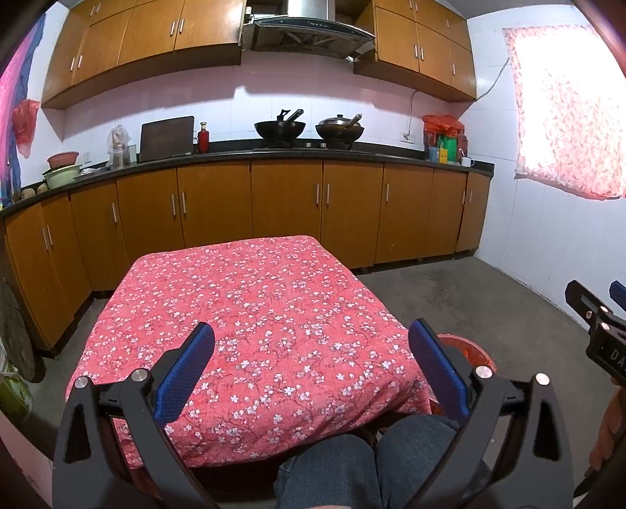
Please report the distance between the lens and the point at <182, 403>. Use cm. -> 7.3
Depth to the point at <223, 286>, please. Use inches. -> 18.5
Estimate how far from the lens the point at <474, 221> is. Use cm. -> 172.7
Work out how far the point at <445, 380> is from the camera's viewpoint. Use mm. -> 73
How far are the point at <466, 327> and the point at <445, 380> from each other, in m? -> 1.284
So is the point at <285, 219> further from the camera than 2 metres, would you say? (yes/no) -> no
